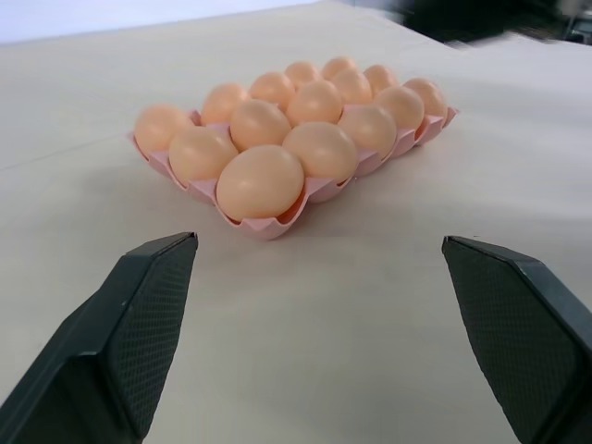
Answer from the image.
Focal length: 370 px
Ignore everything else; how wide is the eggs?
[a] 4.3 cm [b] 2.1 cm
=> [a]
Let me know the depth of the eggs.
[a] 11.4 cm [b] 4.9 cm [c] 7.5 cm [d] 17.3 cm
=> [d]
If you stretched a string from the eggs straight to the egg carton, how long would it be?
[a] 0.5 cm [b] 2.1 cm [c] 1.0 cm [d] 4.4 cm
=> [b]
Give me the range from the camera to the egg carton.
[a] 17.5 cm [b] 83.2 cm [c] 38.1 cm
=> [a]
